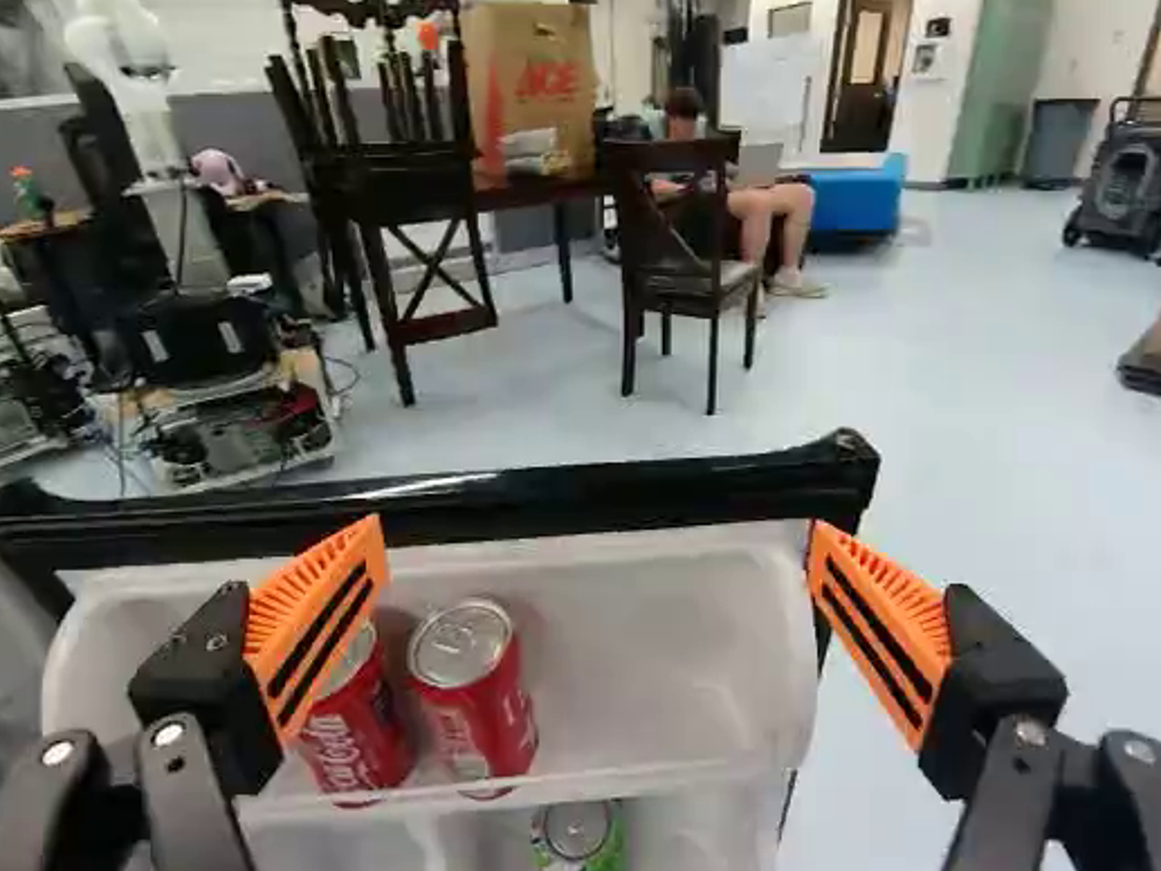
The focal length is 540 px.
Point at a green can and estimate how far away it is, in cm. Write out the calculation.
Pixel: (582, 869)
Endpoints: (539, 863), (622, 856)
Apparent size = √((622 − 539)² + (863 − 856)²) = 83 px
Physical size ≈ 5.6 cm
Depth = focal length × physical size ÷ apparent size = 540 × 5.6 ÷ 83 = 36.4 cm
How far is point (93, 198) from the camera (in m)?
1.94
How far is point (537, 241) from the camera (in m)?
3.89
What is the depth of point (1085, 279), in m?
3.10
